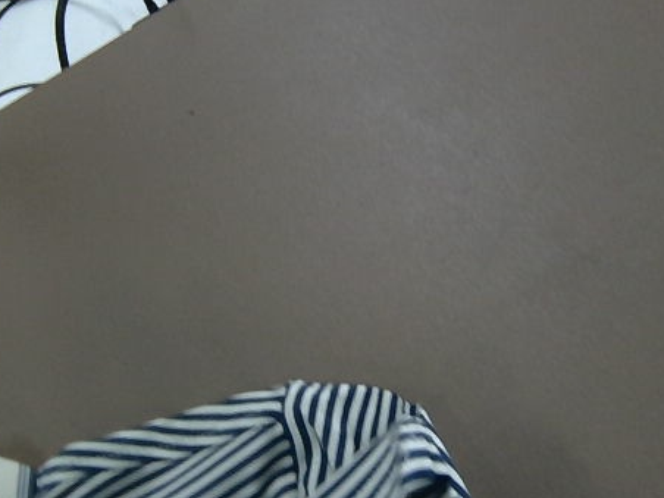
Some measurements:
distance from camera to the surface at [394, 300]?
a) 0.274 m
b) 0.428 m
a
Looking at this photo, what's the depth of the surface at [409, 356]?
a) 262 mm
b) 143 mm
a
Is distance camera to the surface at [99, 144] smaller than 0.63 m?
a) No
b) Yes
b
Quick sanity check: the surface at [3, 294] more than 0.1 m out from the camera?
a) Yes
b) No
a
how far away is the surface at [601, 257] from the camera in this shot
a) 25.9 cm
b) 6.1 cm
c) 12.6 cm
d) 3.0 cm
a
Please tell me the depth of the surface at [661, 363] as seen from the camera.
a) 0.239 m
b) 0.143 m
a
